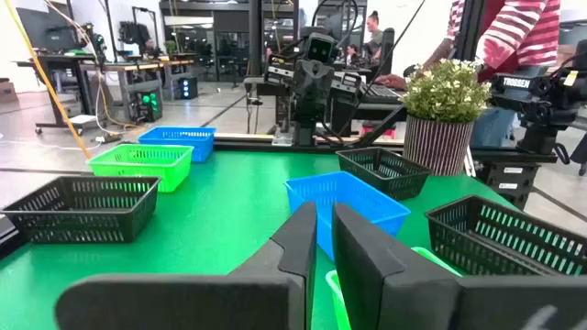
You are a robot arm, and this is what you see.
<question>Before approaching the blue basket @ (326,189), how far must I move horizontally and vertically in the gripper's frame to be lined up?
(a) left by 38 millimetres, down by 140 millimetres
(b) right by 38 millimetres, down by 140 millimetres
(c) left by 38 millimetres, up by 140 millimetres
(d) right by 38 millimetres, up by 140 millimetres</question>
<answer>(b) right by 38 millimetres, down by 140 millimetres</answer>
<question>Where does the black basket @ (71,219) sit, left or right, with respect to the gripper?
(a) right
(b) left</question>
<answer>(b) left</answer>
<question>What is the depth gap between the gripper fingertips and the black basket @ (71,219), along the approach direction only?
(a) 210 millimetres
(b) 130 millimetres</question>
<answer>(a) 210 millimetres</answer>
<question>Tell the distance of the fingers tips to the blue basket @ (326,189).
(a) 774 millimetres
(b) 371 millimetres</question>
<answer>(b) 371 millimetres</answer>
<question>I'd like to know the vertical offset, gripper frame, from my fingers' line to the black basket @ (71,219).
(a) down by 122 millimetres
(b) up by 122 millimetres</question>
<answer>(a) down by 122 millimetres</answer>
